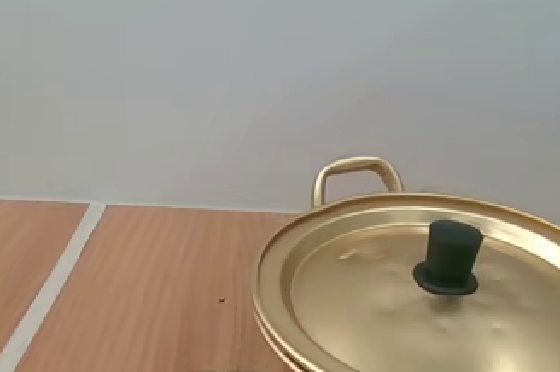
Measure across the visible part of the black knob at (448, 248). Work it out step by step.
Physical span ≈ 3.1 cm
Edge pixels: (443, 293), (452, 220)
Span in the image = √((452 − 443)² + (293 − 220)²) = 74 px
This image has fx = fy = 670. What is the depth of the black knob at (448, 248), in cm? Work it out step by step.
Depth = focal length × physical span / span in the image = 670 × 3.1 / 74 = 28.1 cm
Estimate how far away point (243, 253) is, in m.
0.446
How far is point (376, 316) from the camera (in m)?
0.268
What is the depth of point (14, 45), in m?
0.442
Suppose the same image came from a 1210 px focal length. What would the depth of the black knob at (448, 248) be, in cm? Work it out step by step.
Depth = focal length × physical span / span in the image = 1210 × 3.1 / 74 = 50.7 cm
